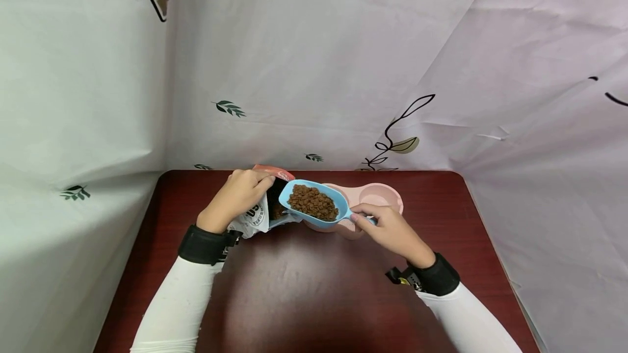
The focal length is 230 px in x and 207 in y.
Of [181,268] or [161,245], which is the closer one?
[181,268]

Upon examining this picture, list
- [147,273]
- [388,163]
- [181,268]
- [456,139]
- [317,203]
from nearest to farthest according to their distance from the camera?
[181,268]
[317,203]
[147,273]
[456,139]
[388,163]

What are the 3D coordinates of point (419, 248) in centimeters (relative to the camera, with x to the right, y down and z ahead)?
(17.3, 12.9, 37.0)

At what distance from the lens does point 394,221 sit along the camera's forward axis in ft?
1.255

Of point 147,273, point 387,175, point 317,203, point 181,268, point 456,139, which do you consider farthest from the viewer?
point 387,175

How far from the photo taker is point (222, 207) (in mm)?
370

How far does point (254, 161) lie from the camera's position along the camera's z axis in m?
0.683

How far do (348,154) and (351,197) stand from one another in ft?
0.450

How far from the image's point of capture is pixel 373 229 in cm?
38.9

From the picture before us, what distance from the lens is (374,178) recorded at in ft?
2.740

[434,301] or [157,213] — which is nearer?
[434,301]

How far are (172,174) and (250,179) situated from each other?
436 mm

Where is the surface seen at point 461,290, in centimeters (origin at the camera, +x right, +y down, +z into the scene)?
(23.4, 20.0, 36.0)

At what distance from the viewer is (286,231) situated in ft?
2.066

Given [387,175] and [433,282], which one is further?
[387,175]

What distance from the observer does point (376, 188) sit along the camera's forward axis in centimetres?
66.3

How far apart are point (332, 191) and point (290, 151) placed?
23.1cm

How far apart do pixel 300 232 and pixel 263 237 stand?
10.3 cm

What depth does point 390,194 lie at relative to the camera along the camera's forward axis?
0.660 metres

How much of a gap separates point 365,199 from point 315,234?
180 mm

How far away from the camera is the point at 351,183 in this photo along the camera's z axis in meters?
0.837

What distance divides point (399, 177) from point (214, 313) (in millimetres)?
710

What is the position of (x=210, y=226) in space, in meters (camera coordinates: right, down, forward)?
(-0.162, 0.088, 0.360)
